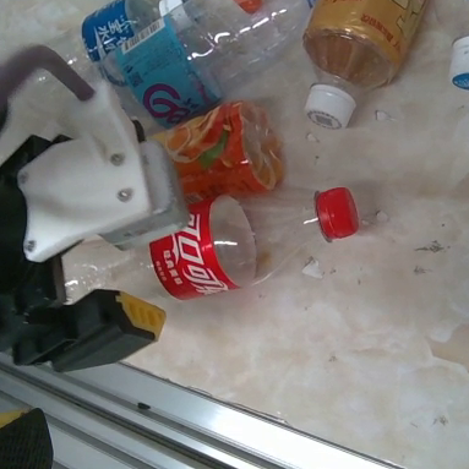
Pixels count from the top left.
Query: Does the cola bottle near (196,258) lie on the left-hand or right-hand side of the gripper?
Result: left
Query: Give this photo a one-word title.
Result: Bottles
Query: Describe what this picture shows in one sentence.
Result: A robotic gripper is held over several plastic drink bottles lying on a pale, marbled surface beside a metal rail.
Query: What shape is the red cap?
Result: It is a short, round cylinder.
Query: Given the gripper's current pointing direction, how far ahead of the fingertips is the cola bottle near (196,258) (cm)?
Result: 19.6 cm
